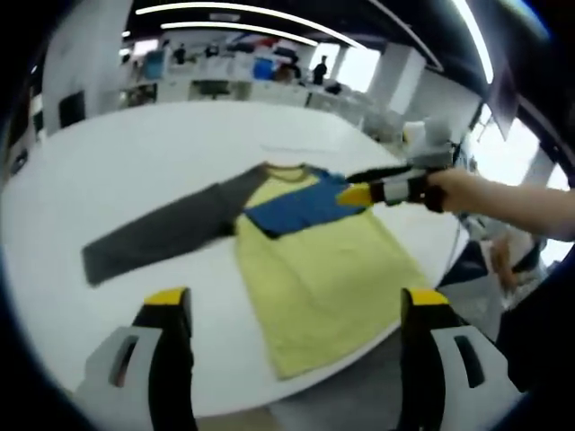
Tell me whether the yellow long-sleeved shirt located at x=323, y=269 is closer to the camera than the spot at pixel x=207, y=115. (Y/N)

Y

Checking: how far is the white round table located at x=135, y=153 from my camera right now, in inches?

15 in or so.

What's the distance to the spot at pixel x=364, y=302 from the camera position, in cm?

Estimated at 28 cm.

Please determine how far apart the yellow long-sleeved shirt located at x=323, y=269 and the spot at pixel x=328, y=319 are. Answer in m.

Just about 0.09 m.

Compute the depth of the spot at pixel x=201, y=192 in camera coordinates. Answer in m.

Looks like 0.36 m.

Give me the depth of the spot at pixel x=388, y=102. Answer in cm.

Roughly 346 cm.

